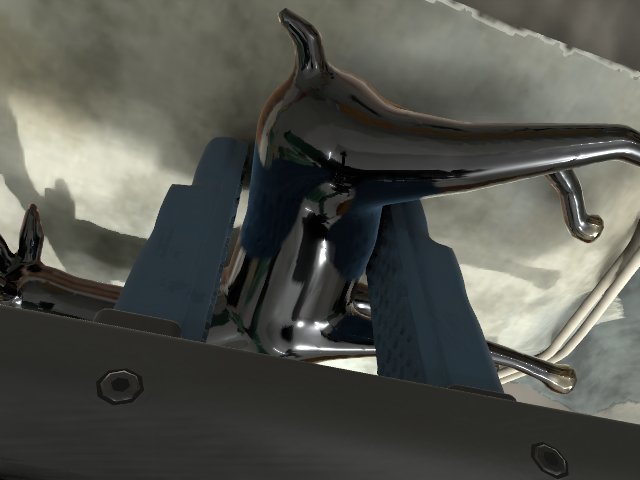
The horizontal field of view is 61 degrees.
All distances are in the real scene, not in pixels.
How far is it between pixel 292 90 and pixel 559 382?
10.2cm

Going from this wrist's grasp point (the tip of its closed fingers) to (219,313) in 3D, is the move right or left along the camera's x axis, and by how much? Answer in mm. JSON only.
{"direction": "left", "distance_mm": 23}

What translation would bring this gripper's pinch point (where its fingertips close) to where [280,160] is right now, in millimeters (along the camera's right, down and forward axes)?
(-5, -3, -39)

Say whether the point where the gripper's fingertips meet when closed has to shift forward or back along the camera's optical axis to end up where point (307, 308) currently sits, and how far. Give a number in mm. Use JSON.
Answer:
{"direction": "back", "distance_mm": 21}

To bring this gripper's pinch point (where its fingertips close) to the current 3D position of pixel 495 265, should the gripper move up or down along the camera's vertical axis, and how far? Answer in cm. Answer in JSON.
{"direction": "down", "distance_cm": 2.2}

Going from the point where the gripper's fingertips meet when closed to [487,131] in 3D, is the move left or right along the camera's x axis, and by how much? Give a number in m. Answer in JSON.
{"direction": "right", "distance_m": 0.037}

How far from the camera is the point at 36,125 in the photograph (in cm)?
14.8

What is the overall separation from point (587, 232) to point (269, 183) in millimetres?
91

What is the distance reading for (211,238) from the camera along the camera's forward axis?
0.10 meters

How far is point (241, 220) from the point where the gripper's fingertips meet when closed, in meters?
0.03

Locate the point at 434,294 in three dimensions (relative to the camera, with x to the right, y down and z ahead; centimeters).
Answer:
(2.3, 1.1, 10.9)

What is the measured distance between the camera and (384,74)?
14.0cm

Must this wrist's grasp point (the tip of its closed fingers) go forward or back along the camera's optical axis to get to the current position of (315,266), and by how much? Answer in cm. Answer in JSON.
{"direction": "back", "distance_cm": 2.9}

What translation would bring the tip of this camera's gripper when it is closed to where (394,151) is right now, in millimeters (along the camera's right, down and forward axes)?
(18, -3, -45)

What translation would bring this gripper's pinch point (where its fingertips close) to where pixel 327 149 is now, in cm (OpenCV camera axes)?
(0.5, -0.4, -4.5)

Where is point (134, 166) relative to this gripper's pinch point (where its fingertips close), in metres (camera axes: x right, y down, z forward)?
(-0.050, -0.007, 0.003)

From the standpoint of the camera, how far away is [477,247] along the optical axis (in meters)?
0.17

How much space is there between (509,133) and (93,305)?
0.371ft

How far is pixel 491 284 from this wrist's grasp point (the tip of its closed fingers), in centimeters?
7.0

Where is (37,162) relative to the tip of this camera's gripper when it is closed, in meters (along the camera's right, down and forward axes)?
(-0.077, -0.008, 0.002)
